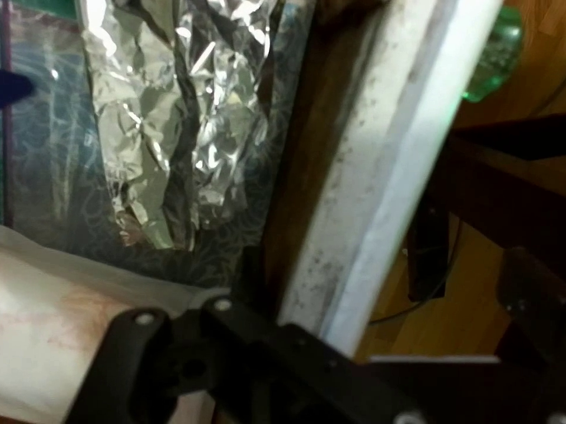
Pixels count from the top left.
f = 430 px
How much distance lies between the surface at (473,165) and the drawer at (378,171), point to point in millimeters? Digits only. 498
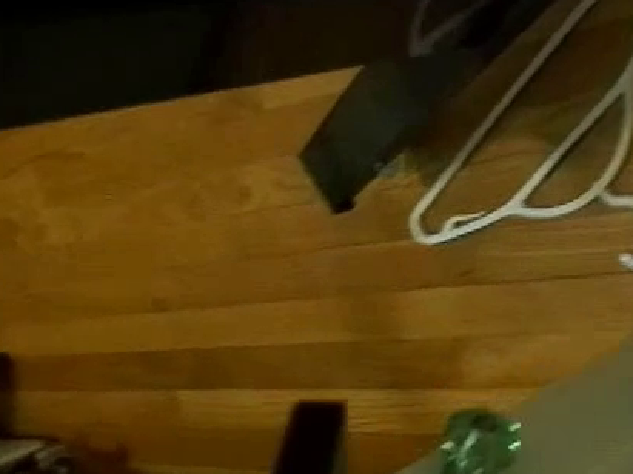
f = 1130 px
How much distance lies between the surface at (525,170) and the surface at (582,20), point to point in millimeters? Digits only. 158
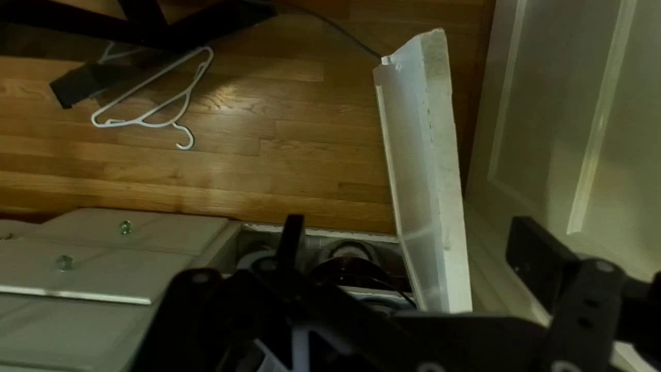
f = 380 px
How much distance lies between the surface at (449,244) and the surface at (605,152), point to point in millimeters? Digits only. 398
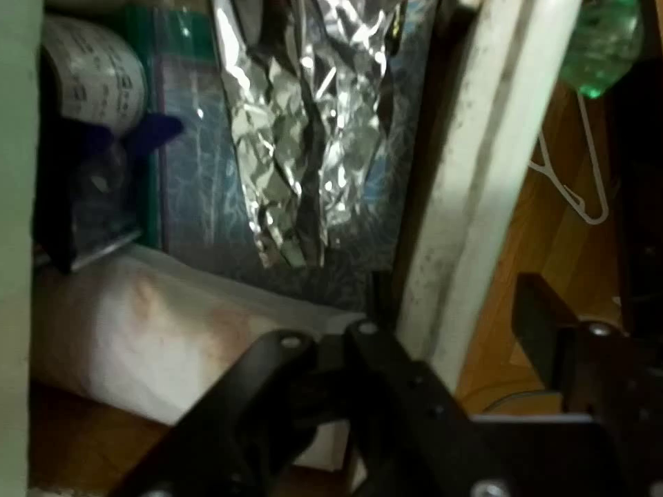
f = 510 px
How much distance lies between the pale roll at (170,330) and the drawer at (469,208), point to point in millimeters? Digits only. 160
